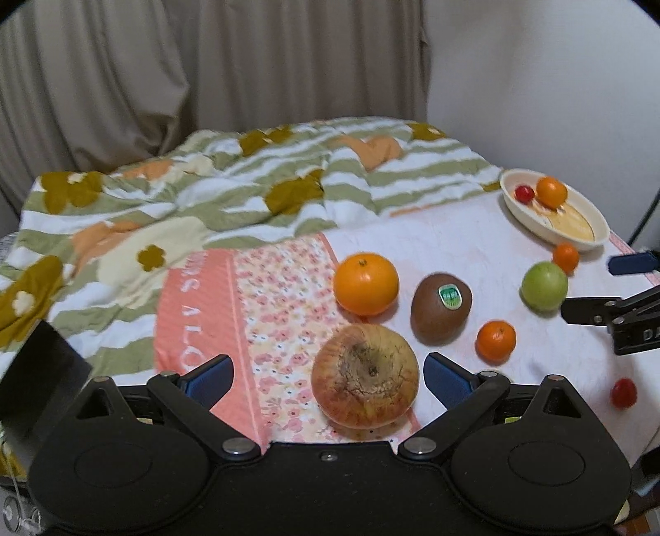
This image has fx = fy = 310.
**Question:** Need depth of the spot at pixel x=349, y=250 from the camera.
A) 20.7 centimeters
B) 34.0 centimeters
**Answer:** B

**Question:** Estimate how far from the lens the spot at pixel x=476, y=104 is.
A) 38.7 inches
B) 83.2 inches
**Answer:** A

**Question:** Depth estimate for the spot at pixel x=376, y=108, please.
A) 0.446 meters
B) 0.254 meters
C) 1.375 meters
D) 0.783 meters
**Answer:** C

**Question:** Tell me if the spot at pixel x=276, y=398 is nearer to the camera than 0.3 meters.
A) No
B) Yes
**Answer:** B

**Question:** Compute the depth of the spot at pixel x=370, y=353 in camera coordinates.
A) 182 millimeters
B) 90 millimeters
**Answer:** A

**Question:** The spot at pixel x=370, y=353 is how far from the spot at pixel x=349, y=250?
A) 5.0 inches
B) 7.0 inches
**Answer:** B

